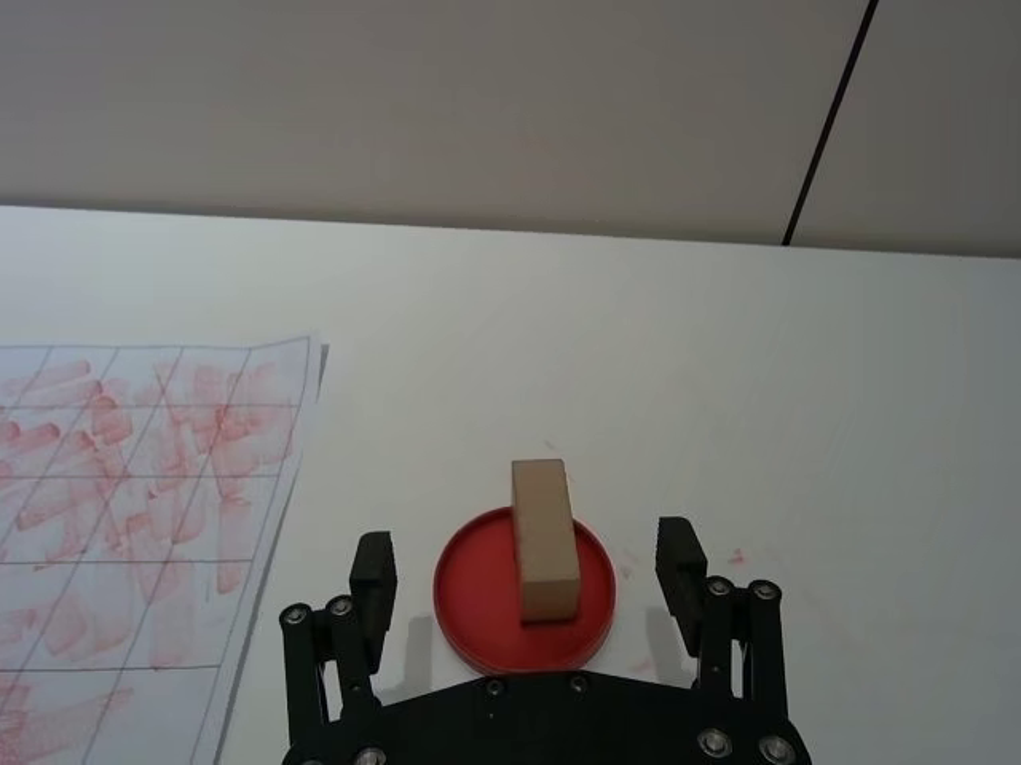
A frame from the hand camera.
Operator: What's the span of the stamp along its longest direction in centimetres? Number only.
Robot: 5.6
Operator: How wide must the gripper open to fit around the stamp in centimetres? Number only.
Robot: 2.0
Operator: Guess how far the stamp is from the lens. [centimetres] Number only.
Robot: 20.9
